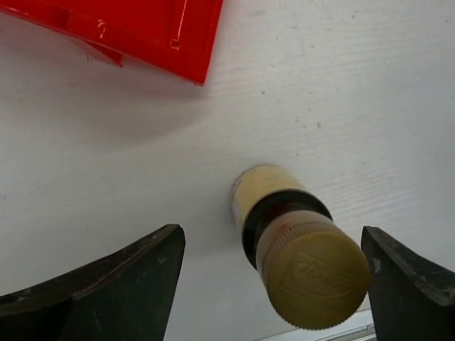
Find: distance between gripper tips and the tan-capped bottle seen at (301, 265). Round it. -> Around 2 inches
